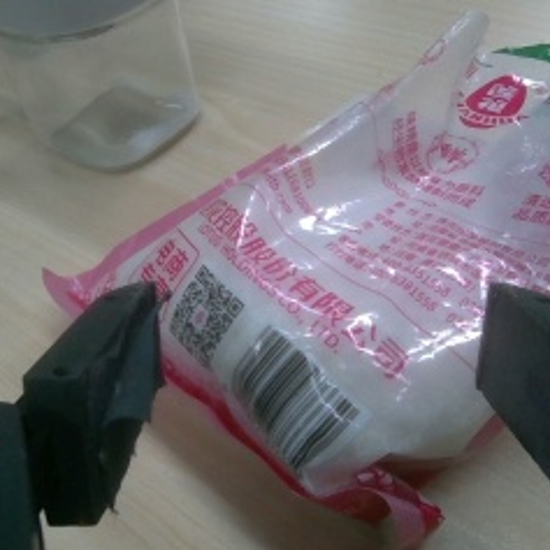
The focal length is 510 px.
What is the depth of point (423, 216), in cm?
14.8
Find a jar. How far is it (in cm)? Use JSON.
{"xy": [91, 52], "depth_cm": 20.1}
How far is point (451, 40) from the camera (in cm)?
16.9
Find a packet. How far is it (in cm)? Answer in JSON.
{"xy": [532, 165], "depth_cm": 15.2}
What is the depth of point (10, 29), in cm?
19.5
